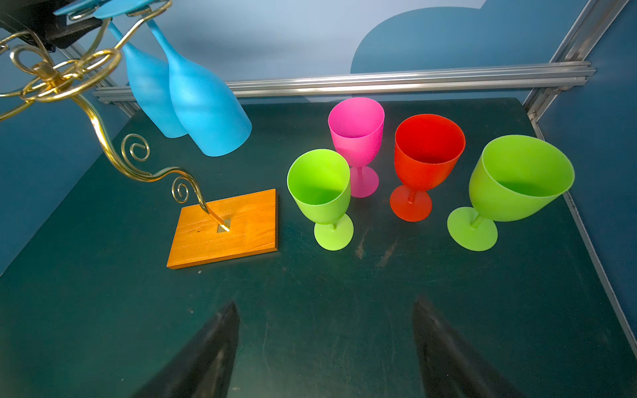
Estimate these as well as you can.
Prompt: Do I correct left or right to get aligned with the pink goblet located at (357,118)?
Response: right

Prompt: What's the forward offset of the pink goblet from the fingertips along the tool axis? [centimeters]
Response: 32.2

